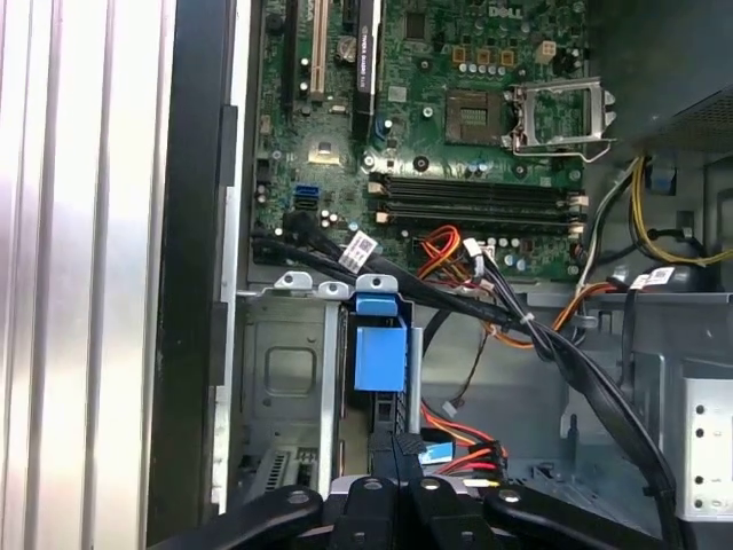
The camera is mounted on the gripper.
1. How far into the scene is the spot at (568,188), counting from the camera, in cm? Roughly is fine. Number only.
34
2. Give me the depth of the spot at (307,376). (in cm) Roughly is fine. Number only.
34
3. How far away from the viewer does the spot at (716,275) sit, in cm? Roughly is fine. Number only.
34
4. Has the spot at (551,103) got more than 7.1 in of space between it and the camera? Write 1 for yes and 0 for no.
1
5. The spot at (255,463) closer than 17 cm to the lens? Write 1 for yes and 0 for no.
0
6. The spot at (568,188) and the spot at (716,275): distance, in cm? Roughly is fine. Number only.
13
